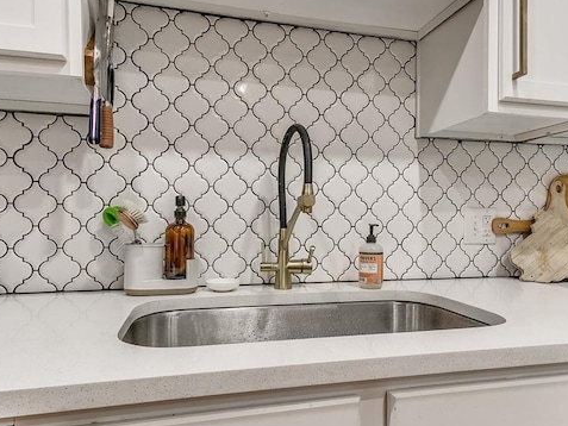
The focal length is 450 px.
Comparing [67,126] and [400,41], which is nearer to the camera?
[67,126]

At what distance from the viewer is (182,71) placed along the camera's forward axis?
4.29 ft

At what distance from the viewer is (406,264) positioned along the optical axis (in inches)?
57.6

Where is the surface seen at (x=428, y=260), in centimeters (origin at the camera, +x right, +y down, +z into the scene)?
(48, 16, 148)

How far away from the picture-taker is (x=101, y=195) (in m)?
1.25

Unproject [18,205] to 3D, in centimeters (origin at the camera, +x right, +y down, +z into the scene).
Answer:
(-67, -2, 119)

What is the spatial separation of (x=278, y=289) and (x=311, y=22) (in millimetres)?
803

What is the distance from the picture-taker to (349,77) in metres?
1.44

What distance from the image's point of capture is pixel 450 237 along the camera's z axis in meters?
1.50

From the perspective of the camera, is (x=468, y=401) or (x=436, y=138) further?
(x=436, y=138)

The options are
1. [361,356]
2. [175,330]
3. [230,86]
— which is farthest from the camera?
[230,86]

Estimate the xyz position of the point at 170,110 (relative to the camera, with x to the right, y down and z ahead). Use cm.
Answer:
(-31, -29, 130)

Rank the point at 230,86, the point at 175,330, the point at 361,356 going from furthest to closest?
the point at 230,86
the point at 175,330
the point at 361,356

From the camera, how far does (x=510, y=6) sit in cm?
115

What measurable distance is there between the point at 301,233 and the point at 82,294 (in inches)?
24.5

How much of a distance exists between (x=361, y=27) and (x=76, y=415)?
1.28 meters

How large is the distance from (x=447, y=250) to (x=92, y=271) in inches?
42.9

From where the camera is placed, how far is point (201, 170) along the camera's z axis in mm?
1312

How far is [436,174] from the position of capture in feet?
4.90

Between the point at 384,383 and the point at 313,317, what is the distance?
0.53 metres

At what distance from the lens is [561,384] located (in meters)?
0.77

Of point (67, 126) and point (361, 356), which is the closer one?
point (361, 356)

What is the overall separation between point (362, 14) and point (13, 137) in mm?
1000
